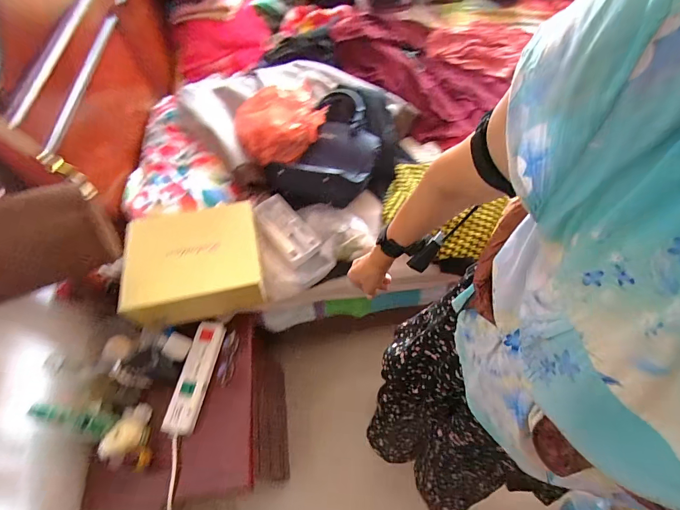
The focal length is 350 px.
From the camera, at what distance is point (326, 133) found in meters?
1.08

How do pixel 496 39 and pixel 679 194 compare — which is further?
pixel 496 39

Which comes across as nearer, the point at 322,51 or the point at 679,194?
the point at 679,194

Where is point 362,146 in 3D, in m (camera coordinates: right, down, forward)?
(0.066, -0.318, 1.039)

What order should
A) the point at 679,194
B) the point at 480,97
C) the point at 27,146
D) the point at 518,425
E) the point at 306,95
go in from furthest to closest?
the point at 480,97 > the point at 306,95 > the point at 27,146 > the point at 518,425 > the point at 679,194

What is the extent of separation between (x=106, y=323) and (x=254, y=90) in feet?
3.10

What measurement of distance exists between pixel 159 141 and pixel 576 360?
3.795 ft

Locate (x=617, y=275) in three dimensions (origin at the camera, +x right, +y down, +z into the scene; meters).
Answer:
(0.161, 0.012, 0.205)

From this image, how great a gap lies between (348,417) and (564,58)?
6.589 ft

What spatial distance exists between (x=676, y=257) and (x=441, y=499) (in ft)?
2.87

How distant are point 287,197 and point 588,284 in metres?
0.91

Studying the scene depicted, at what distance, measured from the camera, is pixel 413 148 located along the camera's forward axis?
118.7 cm

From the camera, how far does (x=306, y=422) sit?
1.87 meters

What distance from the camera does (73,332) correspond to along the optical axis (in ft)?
2.48

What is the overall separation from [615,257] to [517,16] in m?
1.89

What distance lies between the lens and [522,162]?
208mm

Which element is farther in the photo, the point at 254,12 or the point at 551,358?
the point at 254,12

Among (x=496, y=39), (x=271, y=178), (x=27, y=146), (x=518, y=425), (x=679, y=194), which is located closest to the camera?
(x=679, y=194)

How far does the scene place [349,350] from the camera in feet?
6.40

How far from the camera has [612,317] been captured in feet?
0.71

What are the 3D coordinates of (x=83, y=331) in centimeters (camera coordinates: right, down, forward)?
(-55.8, 16.7, 77.0)

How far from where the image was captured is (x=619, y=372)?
0.23 m

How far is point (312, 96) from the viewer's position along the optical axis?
1.13 metres
